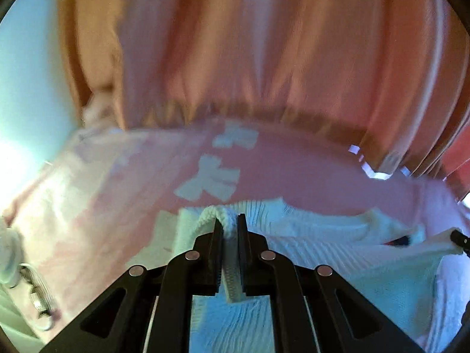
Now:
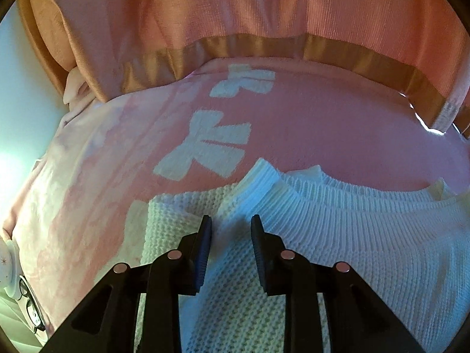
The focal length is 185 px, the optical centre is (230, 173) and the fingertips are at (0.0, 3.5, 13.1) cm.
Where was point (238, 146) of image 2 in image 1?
[232, 183]
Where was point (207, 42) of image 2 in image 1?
[215, 104]
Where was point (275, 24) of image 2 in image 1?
[265, 97]
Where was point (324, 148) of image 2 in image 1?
[290, 187]
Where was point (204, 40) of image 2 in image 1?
[214, 102]
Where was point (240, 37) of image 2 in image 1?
[239, 104]
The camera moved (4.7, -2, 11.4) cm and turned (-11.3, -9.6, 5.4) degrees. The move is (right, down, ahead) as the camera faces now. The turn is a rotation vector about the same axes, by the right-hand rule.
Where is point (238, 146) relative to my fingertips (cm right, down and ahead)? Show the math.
Same point in image 1: (232, 183)
Lens distortion: small
With the camera's turn undone = (232, 183) rotated by (11.3, 9.6, -5.4) degrees = (263, 144)
Parallax in x = 263 − 238 = 25 px
Pixels from centre = 263 − 230 = 33 px
Depth = (focal length × move right − pixels from centre × move ahead) / parallax = (185 × 4.7 − 33 × 11.4) / 25 = (869.5 − 376.2) / 25 = 493.3 / 25 = 19.7 cm
Right of the camera = (x − centre x) × depth / focal length = (238 − 230) × 19.7 / 185 = 0.9 cm
Down from the camera = (y − centre y) × depth / focal length = (146 − 173) × 19.7 / 185 = -2.9 cm
Offset = (right, down, depth) − fingertips = (0.9, -2.9, 19.7) − (0.0, 3.5, 13.1) = (0.9, -6.4, 6.6) cm
If I closed now, would that point be between the fingertips? no
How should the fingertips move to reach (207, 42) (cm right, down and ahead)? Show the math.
Same point in image 1: (215, 104)
Lens distortion: too large to triangulate
Estimated depth ≈ 23.6 cm
Right of the camera ≈ -3.7 cm
Down from the camera ≈ -20.6 cm
Offset = (right, down, depth) − fingertips = (-3.7, -20.6, 23.6) − (0.0, 3.5, 13.1) = (-3.7, -24.1, 10.5) cm
If I closed now, would that point be between the fingertips? no
